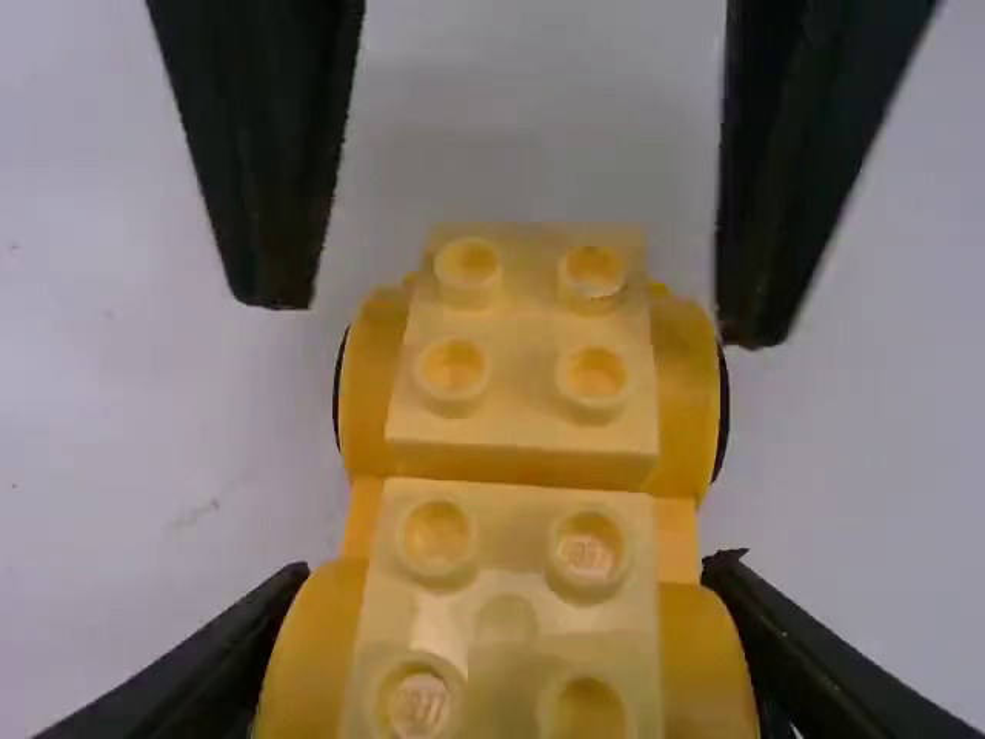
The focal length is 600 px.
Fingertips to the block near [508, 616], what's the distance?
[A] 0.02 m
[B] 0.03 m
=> B
